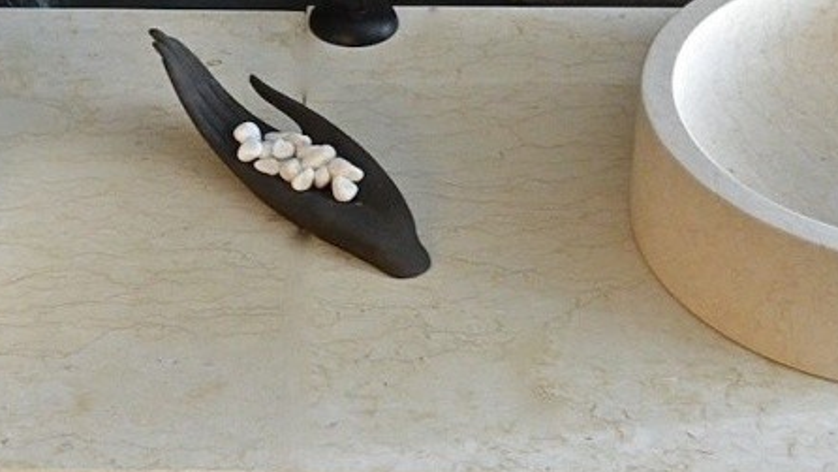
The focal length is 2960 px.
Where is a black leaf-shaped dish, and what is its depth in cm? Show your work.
Position in the image: (312, 207)
Edges: (151, 34), (427, 267)
Apparent size = √((427 − 151)² + (267 − 34)²) = 361 px
Physical size ≈ 26.7 cm
Depth = focal length × physical size / apparent size = 2960 × 26.7 / 361 = 218.9 cm
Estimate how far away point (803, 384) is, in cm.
204.0
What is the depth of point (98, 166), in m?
2.257
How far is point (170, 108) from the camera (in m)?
2.320
